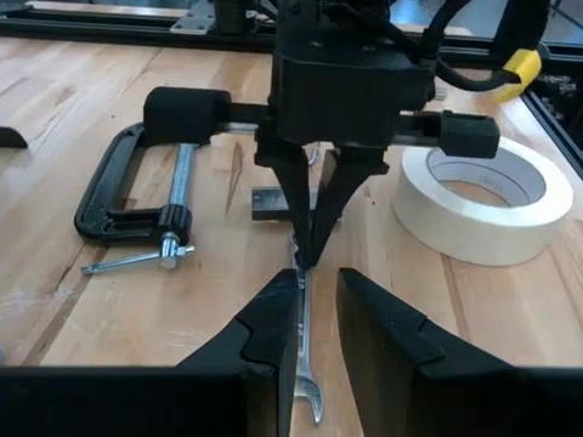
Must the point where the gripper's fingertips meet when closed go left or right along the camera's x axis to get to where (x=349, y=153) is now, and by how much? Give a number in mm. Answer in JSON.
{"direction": "right", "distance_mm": 23}

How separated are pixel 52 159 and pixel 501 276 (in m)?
0.362

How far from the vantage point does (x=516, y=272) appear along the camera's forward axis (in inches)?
10.27

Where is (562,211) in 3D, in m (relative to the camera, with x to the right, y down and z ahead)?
(0.171, -0.004, 0.249)

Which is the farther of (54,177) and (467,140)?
(54,177)

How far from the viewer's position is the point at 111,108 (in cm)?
40.6

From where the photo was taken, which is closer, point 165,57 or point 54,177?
point 54,177

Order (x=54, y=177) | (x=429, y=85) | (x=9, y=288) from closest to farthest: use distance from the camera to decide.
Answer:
(x=429, y=85) < (x=9, y=288) < (x=54, y=177)

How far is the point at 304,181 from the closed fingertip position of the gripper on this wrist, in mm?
119

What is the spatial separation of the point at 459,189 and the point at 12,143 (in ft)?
1.273

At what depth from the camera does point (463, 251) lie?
0.859 feet

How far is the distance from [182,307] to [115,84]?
0.333m

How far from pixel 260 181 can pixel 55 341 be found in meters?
0.181

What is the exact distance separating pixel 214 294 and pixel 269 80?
315 mm

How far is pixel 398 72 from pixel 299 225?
0.112 m

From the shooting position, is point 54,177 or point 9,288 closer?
point 9,288

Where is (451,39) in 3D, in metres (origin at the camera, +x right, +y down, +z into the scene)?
(0.221, -0.248, 0.549)

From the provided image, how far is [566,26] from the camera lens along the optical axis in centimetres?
328.2

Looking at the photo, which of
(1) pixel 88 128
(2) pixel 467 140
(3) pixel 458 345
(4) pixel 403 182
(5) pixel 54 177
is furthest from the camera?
(1) pixel 88 128

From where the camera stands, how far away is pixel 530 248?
256 mm

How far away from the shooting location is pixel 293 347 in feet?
0.266

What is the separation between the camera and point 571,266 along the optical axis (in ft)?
0.874

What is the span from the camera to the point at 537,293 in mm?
248

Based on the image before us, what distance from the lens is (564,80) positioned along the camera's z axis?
0.516 m

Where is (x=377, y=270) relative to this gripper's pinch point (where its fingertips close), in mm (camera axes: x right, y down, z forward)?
(48, 14, 148)

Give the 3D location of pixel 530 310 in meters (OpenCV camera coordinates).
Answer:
(0.144, 0.056, 0.238)

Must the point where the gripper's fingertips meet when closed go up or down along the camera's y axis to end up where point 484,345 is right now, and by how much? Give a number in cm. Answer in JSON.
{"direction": "down", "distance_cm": 5.1}
